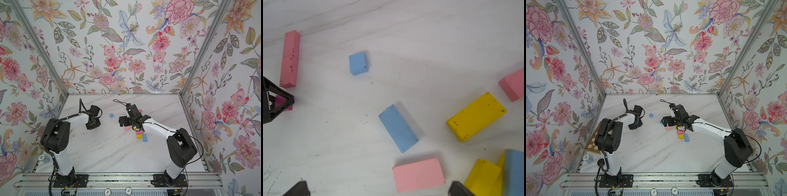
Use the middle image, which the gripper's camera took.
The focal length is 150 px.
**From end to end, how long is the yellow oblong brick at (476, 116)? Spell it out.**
Six centimetres

